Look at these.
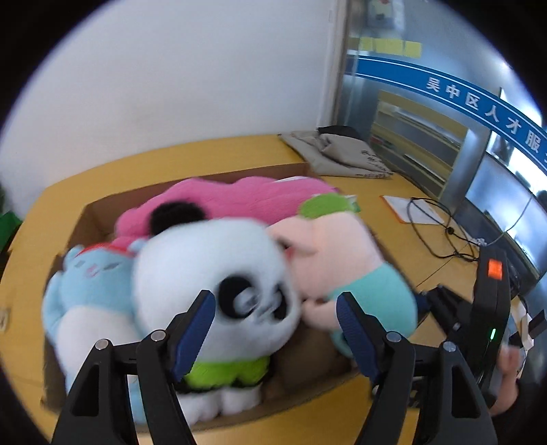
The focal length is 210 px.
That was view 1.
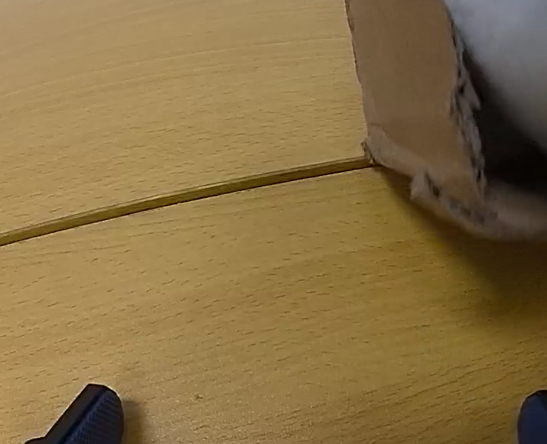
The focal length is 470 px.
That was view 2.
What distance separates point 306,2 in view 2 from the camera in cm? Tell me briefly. It's about 25.2 cm away.
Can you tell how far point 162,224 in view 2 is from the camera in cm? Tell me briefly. About 15.4 cm from the camera.
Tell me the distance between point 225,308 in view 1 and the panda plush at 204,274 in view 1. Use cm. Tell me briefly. 2.6 cm
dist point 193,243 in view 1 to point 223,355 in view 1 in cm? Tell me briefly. I get 8.5 cm.
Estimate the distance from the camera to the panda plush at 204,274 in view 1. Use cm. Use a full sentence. The camera is 12.7 cm from the panda plush at 204,274 in view 1.
